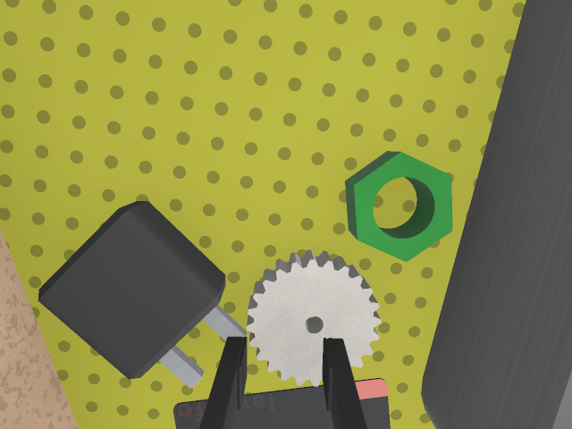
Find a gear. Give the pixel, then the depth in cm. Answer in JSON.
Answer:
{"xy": [305, 300], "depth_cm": 14.0}

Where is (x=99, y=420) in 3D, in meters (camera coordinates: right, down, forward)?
(-0.074, 0.082, 0.160)

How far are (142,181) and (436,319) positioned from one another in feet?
0.405

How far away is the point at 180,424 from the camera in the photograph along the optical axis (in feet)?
0.527

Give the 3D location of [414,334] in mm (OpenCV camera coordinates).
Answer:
(51, 47, 158)

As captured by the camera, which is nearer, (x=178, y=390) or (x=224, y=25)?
(x=224, y=25)

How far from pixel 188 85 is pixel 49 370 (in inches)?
4.66

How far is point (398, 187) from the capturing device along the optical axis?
0.485 feet

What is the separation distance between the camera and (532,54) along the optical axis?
0.129 m

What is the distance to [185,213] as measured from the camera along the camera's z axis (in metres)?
0.147

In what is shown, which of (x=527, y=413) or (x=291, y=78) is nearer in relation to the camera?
(x=527, y=413)

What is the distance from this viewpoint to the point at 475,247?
5.55 inches

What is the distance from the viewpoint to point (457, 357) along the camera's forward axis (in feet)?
0.456

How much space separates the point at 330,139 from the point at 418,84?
1.44 inches

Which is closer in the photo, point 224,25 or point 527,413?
point 527,413

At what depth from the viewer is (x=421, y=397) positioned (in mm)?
163

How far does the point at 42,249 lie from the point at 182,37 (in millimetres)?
92

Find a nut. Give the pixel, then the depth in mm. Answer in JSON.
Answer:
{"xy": [425, 213], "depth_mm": 139}

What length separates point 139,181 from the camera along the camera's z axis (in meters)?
0.145

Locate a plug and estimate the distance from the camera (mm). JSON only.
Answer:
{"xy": [139, 293], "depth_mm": 127}
